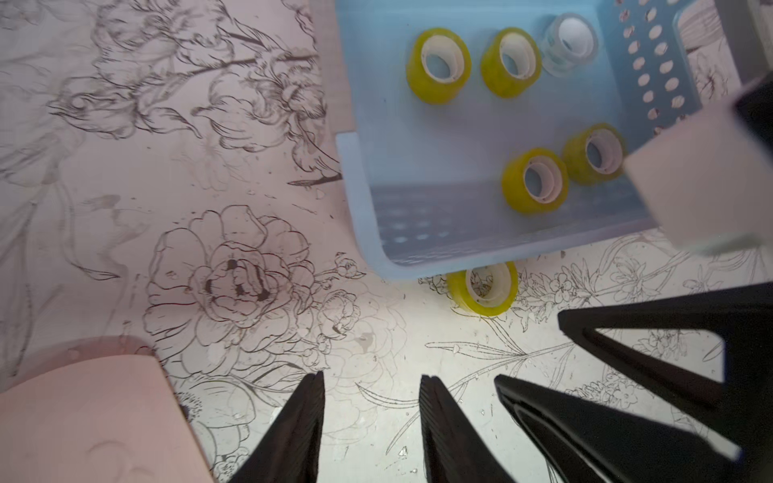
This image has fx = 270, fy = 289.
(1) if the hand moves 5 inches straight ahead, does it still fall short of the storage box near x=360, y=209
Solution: no
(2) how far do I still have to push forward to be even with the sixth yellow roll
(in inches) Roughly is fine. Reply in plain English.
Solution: Estimated 3 inches.
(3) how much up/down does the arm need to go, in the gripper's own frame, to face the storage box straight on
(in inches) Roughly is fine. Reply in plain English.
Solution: Nudge it 2 inches up.
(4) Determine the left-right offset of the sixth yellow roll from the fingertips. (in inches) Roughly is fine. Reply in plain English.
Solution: From here, 3 inches to the right.
